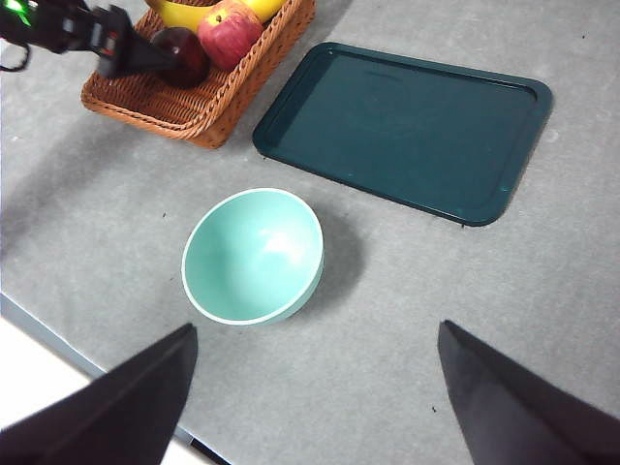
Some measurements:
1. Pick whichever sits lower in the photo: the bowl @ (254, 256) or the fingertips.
The fingertips.
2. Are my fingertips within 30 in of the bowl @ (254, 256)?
Yes.
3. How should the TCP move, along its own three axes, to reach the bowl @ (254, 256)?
Left: 2.4 in, then down: 3.9 in, then forward: 10.6 in.
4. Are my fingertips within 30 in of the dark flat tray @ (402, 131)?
Yes.
